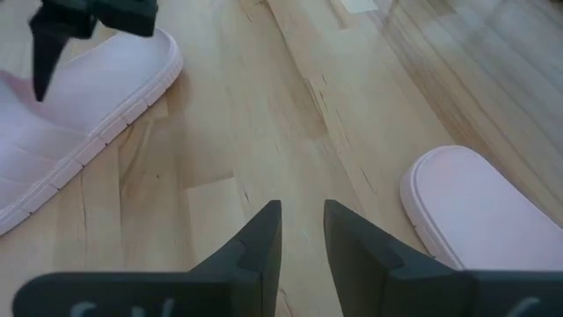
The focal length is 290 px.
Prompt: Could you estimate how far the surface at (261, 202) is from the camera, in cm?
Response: That's 22.8cm.

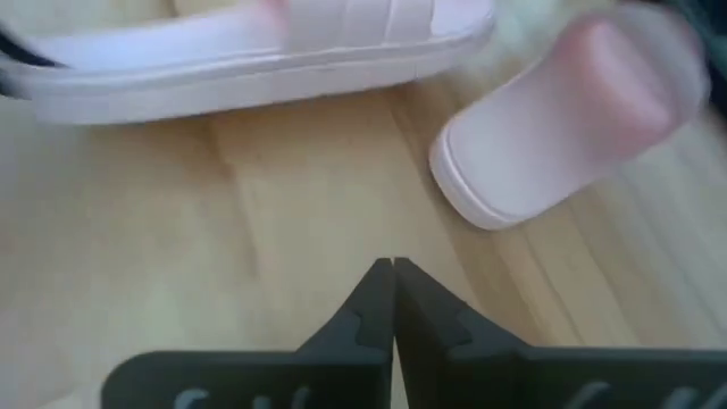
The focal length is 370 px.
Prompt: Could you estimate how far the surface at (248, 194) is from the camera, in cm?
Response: That's 21.1cm.

